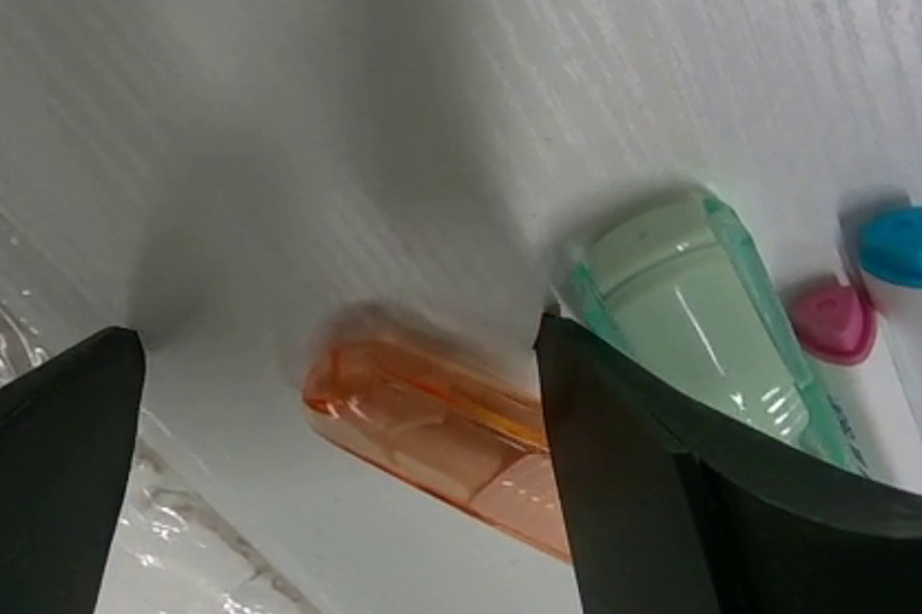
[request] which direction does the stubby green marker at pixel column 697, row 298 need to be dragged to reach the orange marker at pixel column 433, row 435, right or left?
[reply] left
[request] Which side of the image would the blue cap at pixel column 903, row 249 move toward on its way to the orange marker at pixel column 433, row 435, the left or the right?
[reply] left
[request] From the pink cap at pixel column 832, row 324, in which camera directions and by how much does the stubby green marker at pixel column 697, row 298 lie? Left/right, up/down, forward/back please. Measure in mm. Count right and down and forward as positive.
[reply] [-25, -5, -8]
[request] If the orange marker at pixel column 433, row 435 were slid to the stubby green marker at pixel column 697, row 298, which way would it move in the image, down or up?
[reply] up
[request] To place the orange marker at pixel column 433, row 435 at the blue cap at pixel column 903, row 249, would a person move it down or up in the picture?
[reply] up
